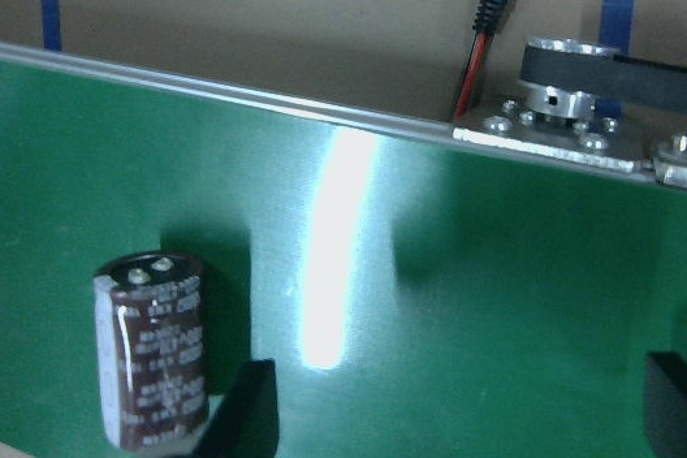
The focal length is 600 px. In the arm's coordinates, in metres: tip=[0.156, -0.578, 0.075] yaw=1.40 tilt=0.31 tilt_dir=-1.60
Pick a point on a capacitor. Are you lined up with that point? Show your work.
Capacitor: at (150, 309)
Going straight down, the gripper lands at: (461, 358)
Error right in the image: about -0.083 m
Error up in the image: about 0.014 m
Image right, in the arm's axes = (cos(yaw), sin(yaw)) = (cos(1.40), sin(1.40)) = (0.170, 0.985)
Image up, in the arm's axes = (-sin(yaw), cos(yaw)) = (-0.985, 0.170)
Move = error right * image right + error up * image up = -0.083 * (0.170, 0.985) + 0.014 * (-0.985, 0.170) = (-0.028, -0.079) m
New position = tip + move = (0.156, -0.578) + (-0.028, -0.079) = (0.128, -0.657) m
Length of the move = sqrt((-0.028)^2 + (-0.079)^2) = 0.084 m
Lined up (within 0.02 m)? 0.084 >= 0.02, so no
